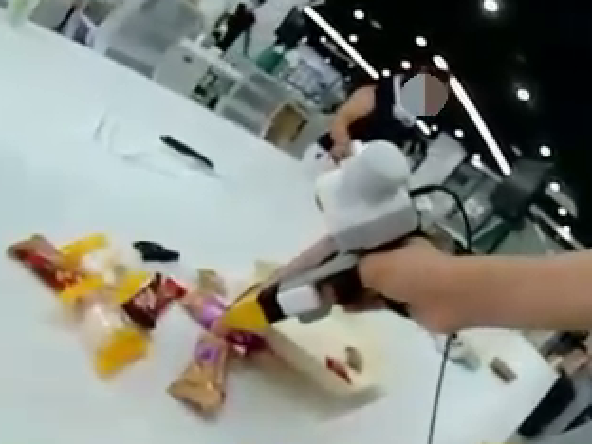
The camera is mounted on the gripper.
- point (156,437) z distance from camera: 8.9 inches
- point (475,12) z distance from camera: 140.2 inches
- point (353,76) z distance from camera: 212.2 inches
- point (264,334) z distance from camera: 14.9 inches
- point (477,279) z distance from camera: 10.6 inches
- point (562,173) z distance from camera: 179.0 inches
